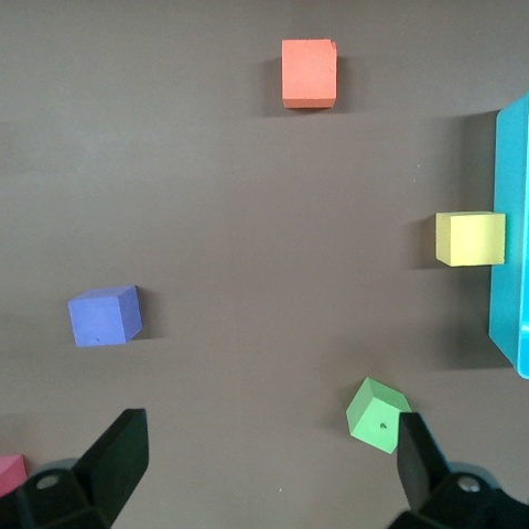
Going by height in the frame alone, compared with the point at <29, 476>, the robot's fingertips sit higher.
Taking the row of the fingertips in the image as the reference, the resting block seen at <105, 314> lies above it.
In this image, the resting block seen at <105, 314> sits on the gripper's left.
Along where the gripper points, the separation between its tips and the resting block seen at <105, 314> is 14 inches.
